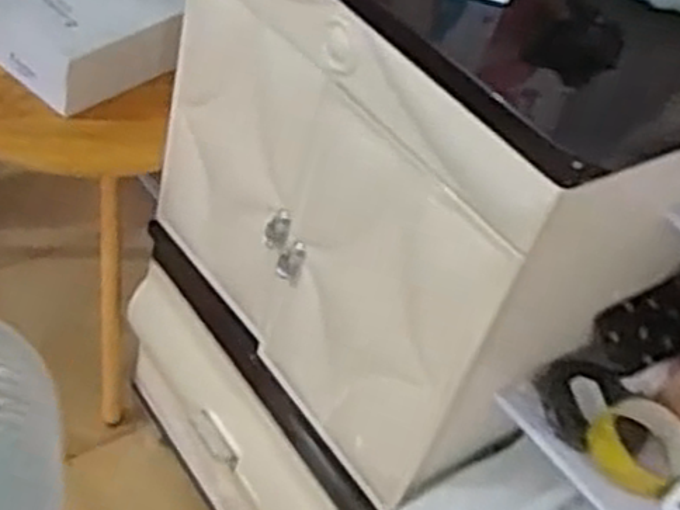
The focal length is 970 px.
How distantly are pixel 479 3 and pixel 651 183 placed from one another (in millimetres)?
228

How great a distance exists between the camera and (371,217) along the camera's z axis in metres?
1.092

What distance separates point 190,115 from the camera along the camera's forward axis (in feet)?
4.218

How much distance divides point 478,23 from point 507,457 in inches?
19.70

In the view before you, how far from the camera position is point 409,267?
1073 millimetres

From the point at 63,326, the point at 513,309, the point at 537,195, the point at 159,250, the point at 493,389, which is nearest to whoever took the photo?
the point at 537,195

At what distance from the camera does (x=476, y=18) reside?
97.2 centimetres

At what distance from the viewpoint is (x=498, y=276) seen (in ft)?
3.086

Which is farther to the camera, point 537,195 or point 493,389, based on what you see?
point 493,389

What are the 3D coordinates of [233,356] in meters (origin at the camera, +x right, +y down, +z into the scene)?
(-0.152, 0.145, 1.385)

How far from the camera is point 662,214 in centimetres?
100.7

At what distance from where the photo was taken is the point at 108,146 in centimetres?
140.2

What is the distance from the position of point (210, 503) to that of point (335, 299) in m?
0.584

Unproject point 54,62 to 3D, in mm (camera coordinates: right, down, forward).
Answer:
(-423, -289, 1393)

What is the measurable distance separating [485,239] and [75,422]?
1.284m

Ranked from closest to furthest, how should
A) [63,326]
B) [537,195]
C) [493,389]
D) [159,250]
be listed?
[537,195] < [493,389] < [159,250] < [63,326]

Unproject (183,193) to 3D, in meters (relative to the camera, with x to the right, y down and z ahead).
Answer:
(-0.219, -0.087, 1.345)

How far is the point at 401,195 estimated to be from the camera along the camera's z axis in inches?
41.26

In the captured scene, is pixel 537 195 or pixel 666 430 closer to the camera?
pixel 537 195

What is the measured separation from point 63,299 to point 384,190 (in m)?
1.044

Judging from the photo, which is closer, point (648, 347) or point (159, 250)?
point (648, 347)

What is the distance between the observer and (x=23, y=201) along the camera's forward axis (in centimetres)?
185.0

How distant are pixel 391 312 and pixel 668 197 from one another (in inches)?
11.64
